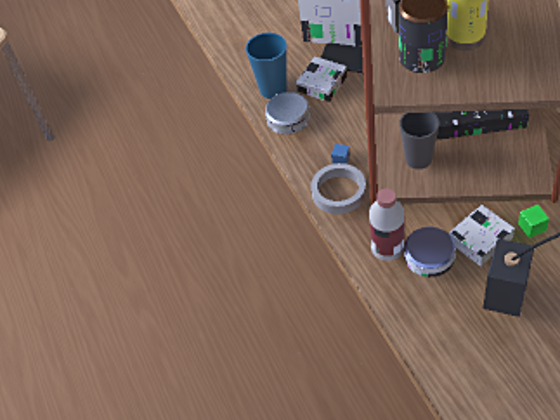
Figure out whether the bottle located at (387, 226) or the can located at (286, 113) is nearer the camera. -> The bottle.
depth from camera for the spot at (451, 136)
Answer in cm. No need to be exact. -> 160 centimetres.
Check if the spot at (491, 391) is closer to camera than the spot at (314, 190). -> Yes.
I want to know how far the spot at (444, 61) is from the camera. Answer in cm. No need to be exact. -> 140 centimetres.
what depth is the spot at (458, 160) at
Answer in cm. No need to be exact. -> 158 centimetres.
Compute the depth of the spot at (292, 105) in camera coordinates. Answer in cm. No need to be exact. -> 168 centimetres.
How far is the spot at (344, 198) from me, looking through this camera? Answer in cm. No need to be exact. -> 157 centimetres.
